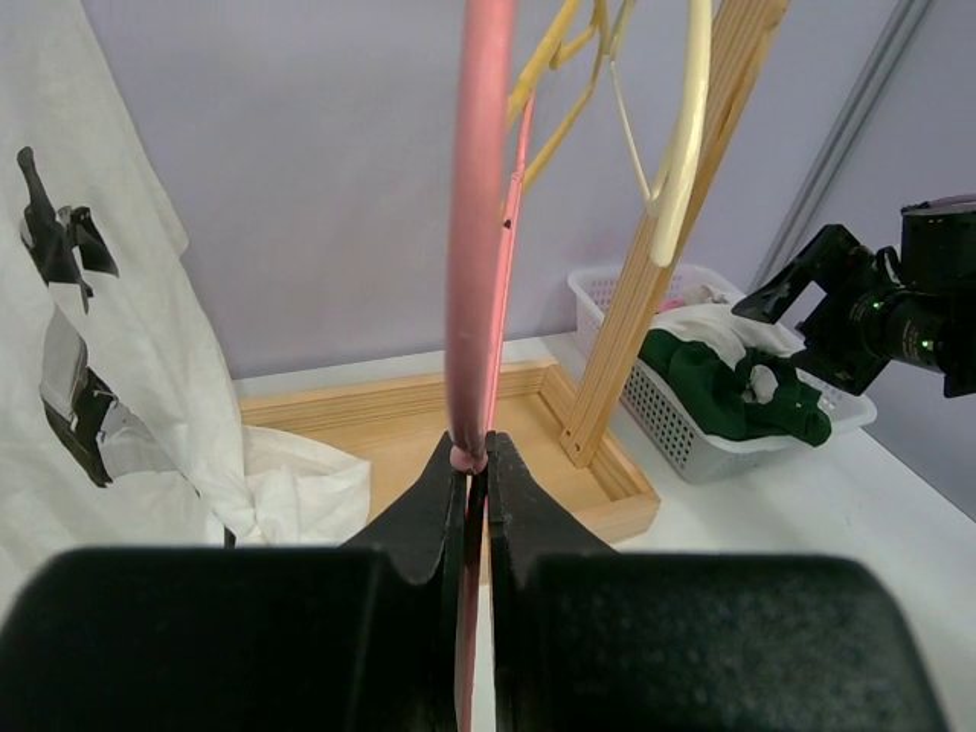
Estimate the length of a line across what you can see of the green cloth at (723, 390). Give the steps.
True size: about 16.8 cm
Endpoints: (662, 378), (821, 410)
Apparent size = sqrt((821 - 662)^2 + (410 - 378)^2) = 162 px
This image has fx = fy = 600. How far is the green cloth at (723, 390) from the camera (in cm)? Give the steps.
Distance from the camera = focal length * true size / apparent size = 600 * 16.8 / 162 = 62.2 cm
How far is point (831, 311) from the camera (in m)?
0.514
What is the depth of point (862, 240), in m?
0.871
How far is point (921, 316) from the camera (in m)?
0.438
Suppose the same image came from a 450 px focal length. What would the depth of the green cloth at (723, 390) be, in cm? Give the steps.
Distance from the camera = focal length * true size / apparent size = 450 * 16.8 / 162 = 46.7 cm
